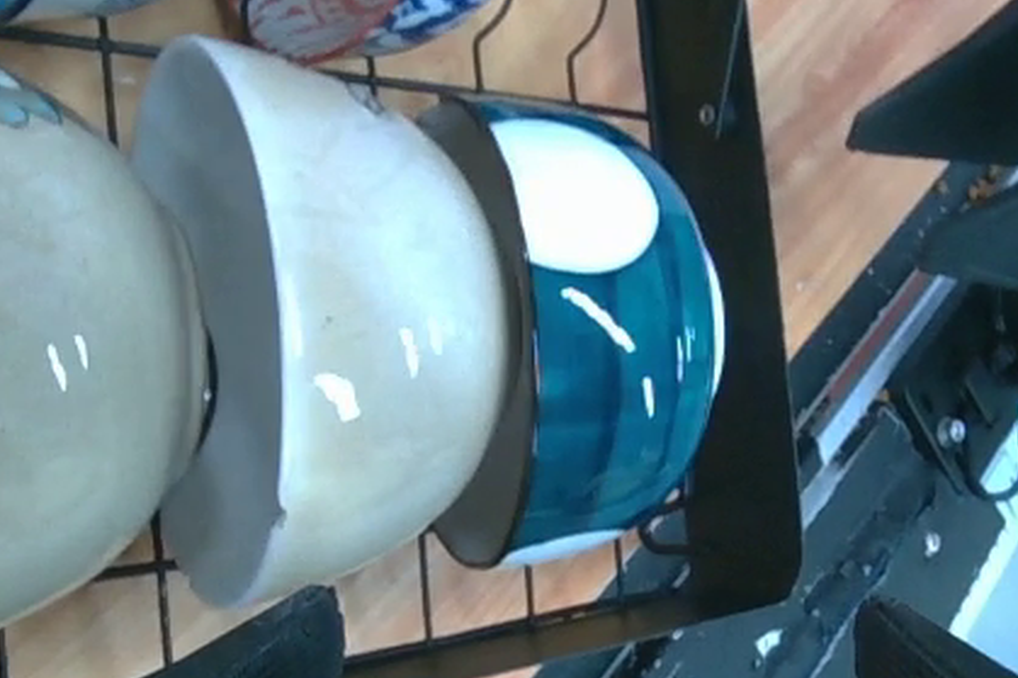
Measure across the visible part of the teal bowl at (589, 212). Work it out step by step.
Actual size ≈ 9.8 cm
Opposite edges: (570, 114), (583, 548)
Size in pixels = sqrt((583 - 570)^2 + (548 - 114)^2) = 434 px
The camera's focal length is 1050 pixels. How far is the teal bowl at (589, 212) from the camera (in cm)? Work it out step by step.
Depth = focal length * actual size / size in pixels = 1050 * 9.8 / 434 = 23.7 cm
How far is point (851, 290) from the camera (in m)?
0.456
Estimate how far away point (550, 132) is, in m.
0.227
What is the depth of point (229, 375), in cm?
19.4
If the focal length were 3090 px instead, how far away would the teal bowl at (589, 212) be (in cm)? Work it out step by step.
Depth = focal length * actual size / size in pixels = 3090 * 9.8 / 434 = 69.8 cm
